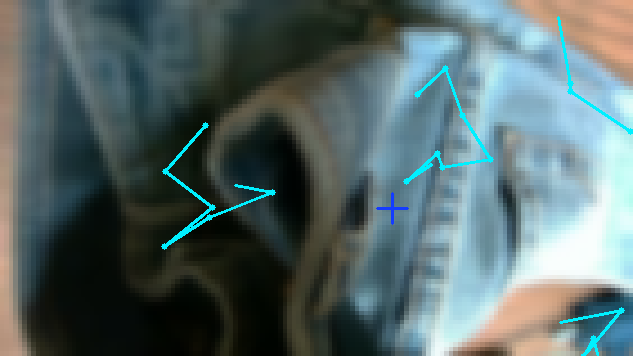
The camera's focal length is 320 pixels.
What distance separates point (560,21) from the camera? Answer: 154 mm
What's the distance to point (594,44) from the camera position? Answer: 168 mm
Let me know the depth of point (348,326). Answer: 64 mm
